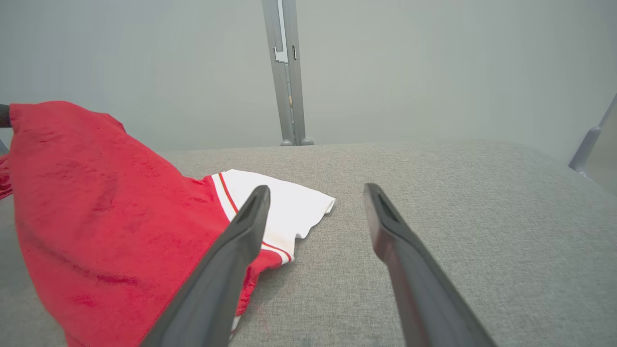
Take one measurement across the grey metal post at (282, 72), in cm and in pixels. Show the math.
Physical span ≈ 7.6 cm
Edge pixels: (272, 74), (300, 70)
Span in pixels = √((300 - 272)² + (74 - 70)²) = 28 px
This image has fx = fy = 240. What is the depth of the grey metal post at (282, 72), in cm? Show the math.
Depth = focal length × physical span / span in pixels = 240 × 7.6 / 28 = 65.1 cm
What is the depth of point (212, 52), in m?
0.623
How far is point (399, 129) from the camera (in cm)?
72.4
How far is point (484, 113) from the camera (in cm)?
68.8
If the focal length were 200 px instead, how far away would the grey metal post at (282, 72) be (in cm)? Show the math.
Depth = focal length × physical span / span in pixels = 200 × 7.6 / 28 = 54.3 cm
